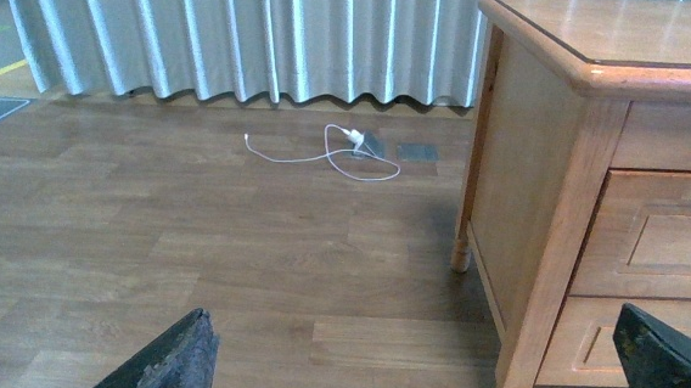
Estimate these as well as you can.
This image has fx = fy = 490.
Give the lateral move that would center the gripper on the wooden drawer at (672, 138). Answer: Right 10.1 in
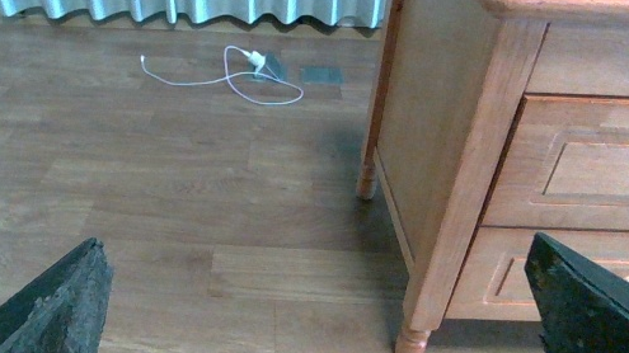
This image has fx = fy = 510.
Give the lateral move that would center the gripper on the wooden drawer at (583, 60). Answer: Right 10.0 in
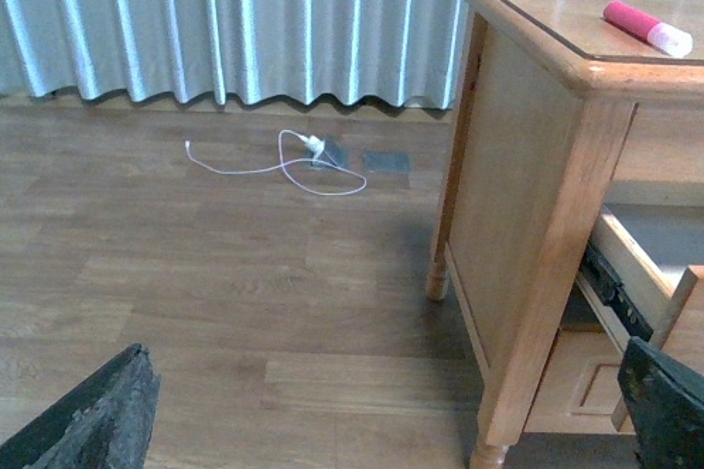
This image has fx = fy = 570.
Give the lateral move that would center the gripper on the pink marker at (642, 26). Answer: Right 8.9 in
